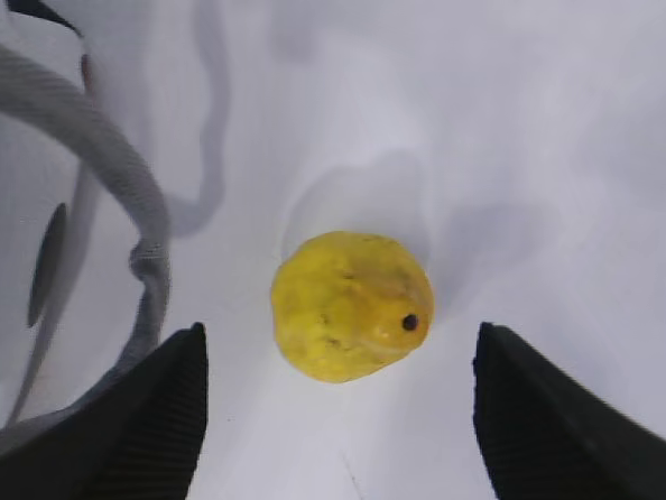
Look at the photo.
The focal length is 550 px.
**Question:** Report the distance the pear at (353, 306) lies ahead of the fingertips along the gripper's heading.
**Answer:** 0.10 m

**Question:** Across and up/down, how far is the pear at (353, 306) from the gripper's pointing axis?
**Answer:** 0.01 m to the right, 0.04 m down

